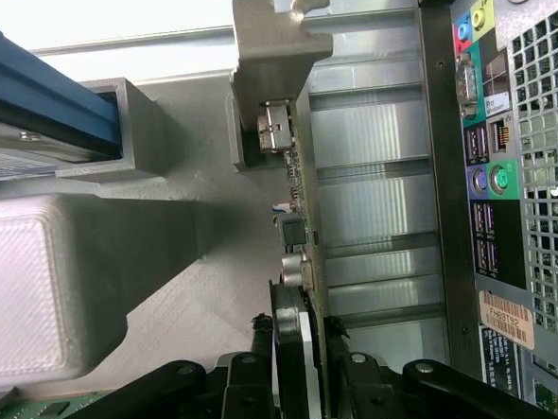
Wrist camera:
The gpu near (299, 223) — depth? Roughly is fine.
13 centimetres.

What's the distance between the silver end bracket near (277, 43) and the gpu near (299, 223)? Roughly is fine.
6 centimetres.

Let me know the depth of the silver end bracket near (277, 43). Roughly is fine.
9 centimetres.

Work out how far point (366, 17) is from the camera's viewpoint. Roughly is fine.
20 centimetres.

